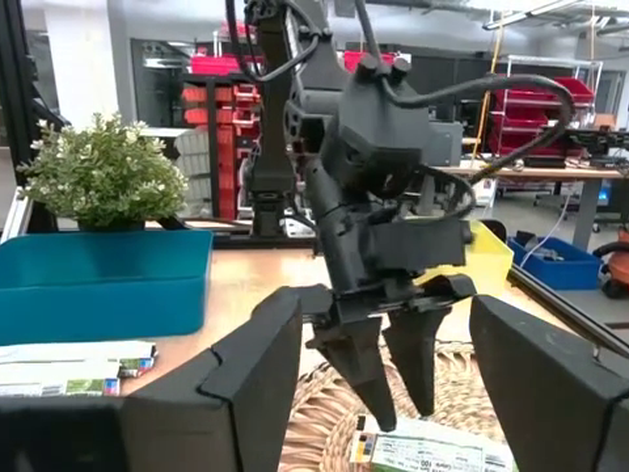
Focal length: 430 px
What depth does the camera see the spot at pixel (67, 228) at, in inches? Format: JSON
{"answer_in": 26.5}

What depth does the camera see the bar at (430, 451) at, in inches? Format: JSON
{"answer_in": 10.5}

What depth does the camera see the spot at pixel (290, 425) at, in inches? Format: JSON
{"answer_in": 13.1}

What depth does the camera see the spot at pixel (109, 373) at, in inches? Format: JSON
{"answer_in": 14.7}

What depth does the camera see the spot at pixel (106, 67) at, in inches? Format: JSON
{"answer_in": 181.6}

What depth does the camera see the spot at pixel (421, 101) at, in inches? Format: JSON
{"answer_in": 10.3}

